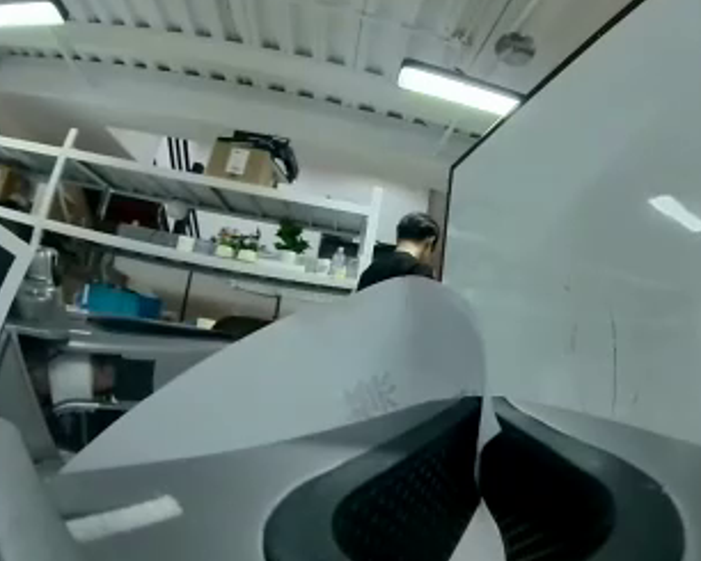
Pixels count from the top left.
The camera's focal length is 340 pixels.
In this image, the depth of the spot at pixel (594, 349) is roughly 33.1 centimeters.
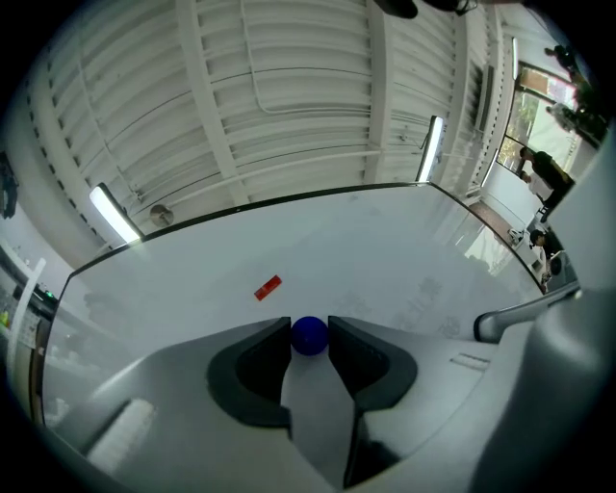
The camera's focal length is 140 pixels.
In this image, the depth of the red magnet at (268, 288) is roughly 13.3 centimeters.
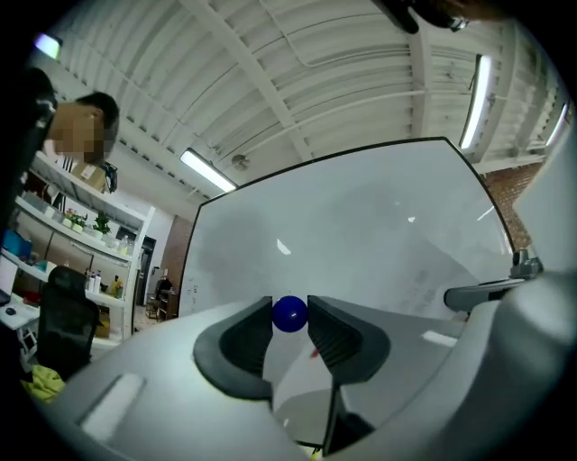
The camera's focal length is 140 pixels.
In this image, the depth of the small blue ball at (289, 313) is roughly 9.4 centimeters.
